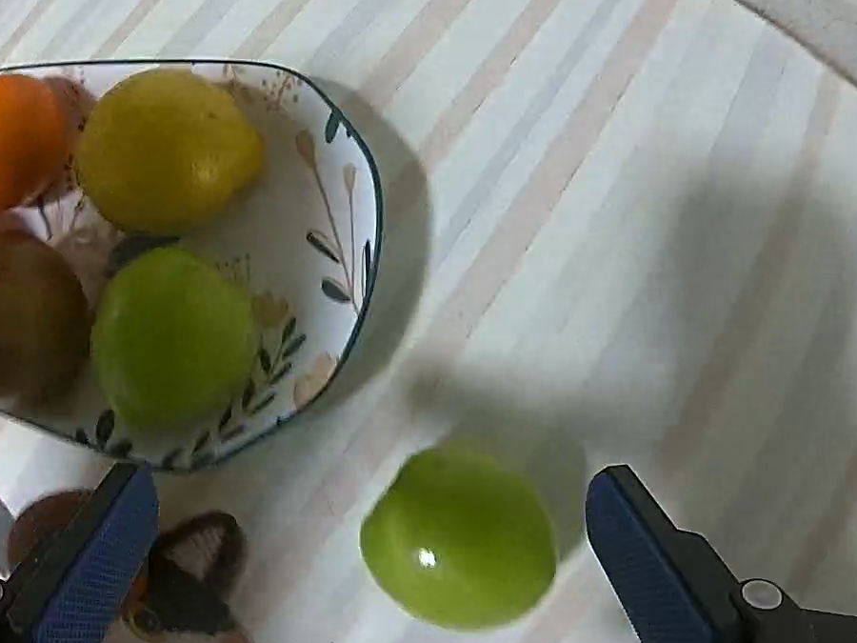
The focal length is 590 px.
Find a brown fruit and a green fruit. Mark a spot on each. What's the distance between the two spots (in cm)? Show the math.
Brown fruit: at (7, 315), depth ≈ 17.4 cm
Green fruit: at (173, 334), depth ≈ 17.1 cm
Gap across the image ≈ 6.4 cm
Depth gap = 17.4 - 17.1 = 0.3 cm
Straight-line distance = sqrt(gap across the image^2 + depth gap^2) = sqrt(6.4^2 + 0.3^2) = 6.4 cm
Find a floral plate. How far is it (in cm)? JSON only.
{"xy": [346, 243], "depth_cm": 20.4}
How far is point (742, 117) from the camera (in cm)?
21.1
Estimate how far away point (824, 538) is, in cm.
17.3
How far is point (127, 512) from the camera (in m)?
0.099
